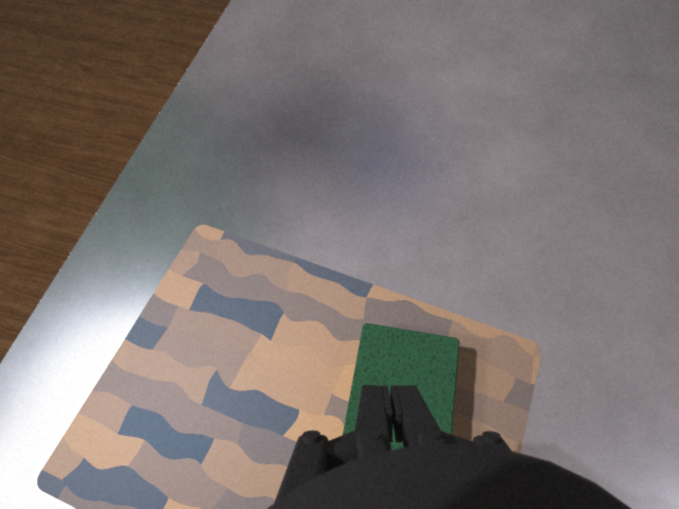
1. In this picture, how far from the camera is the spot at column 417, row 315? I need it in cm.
30.7 cm
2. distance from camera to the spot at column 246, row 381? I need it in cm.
29.7 cm
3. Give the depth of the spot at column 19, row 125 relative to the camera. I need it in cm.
128.4 cm
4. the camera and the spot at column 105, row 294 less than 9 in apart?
No
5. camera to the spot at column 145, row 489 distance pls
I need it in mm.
273 mm
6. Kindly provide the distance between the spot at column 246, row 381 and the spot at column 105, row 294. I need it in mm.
132 mm
